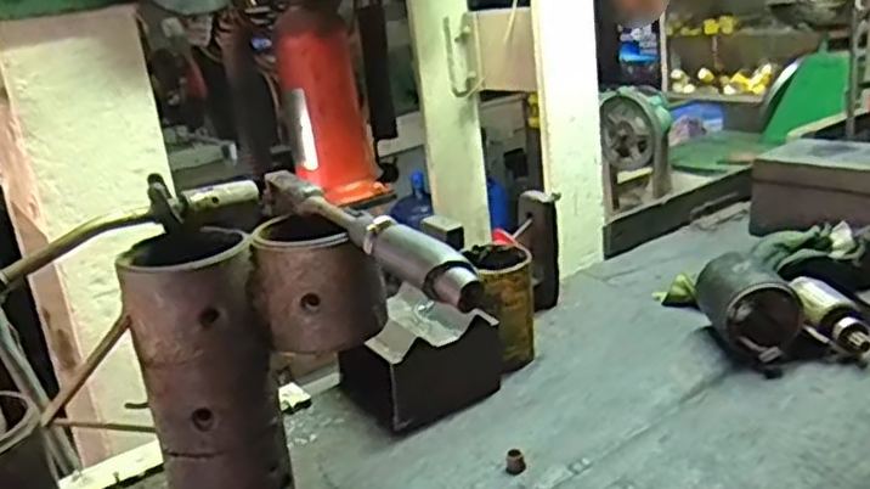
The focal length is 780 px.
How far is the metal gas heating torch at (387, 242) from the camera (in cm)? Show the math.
Endpoints: (264, 174), (483, 297)
Actual span ≈ 16.7 cm
Apparent span = √((483 − 264)² + (297 − 174)²) = 251 px
Depth = focal length × actual span ÷ apparent span = 780 × 16.7 ÷ 251 = 51.9 cm
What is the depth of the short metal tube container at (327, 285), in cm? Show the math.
Endpoints: (317, 216), (317, 354)
Actual span ≈ 10.0 cm
Apparent span = 354 − 216 = 138 px
Depth = focal length × actual span ÷ apparent span = 780 × 10.0 ÷ 138 = 56.5 cm
